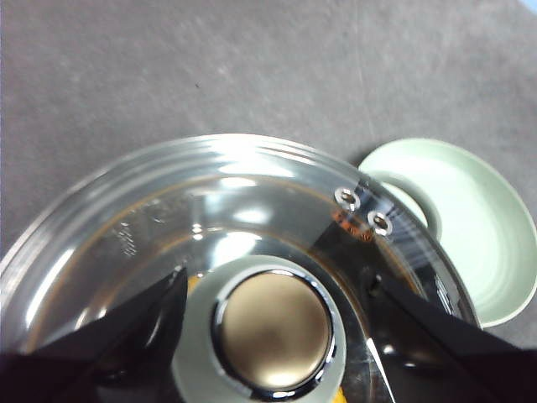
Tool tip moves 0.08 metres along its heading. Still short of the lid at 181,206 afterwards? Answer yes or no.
yes
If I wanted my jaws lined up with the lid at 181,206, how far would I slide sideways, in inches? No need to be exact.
My estimate is 2 inches to the left.
